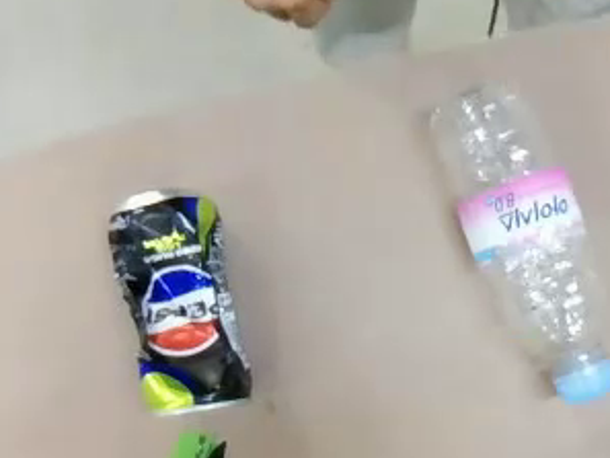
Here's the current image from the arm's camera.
Need depth of the spot at pixel column 417, row 329 from the camera. In cm, please. Round it.
Answer: Roughly 42 cm
Straight-line distance, the spot at pixel column 177, row 1 to the spot at pixel column 50, row 370 (cm)? Round it.
Answer: Roughly 112 cm
How long would a straight line from the spot at pixel column 465, row 126 to the spot at pixel column 315, row 321 be (cm)? Round it.
Answer: Roughly 15 cm
What is the distance between the camera and the spot at pixel column 177, row 1 (cm)? Round it.
Answer: Roughly 138 cm
Distance of the spot at pixel column 288, row 344 from the lens (cm)? Round it.
Answer: Roughly 41 cm
Q: distance between the spot at pixel column 417, row 329 and the spot at pixel column 288, row 344 (cm)? Round it.
Answer: Roughly 7 cm
